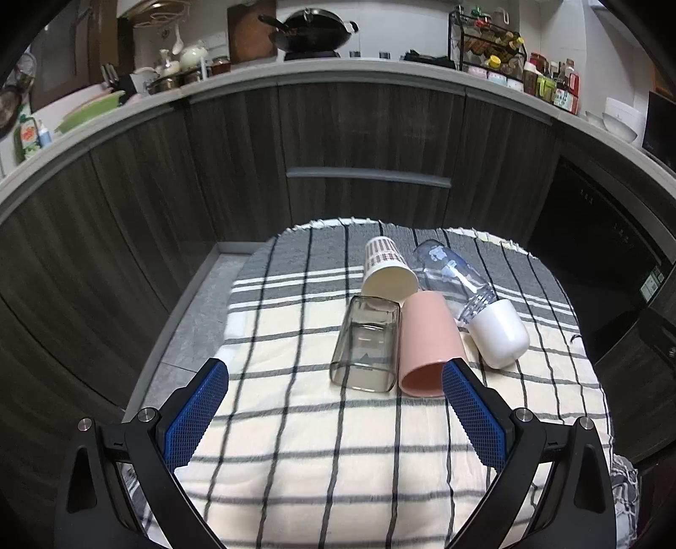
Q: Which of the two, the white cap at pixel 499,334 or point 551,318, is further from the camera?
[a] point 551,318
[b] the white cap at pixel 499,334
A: [a]
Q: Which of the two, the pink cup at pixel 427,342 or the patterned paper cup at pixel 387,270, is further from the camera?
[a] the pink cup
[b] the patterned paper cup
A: [b]
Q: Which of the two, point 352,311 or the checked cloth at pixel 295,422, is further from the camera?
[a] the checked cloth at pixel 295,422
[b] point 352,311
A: [b]
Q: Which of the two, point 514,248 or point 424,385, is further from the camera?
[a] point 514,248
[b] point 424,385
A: [a]
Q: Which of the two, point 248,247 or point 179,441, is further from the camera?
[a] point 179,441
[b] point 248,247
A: [b]
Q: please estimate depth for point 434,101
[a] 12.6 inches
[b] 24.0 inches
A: [b]
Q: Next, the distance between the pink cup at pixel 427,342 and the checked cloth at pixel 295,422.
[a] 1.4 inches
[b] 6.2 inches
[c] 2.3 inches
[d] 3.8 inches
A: [b]
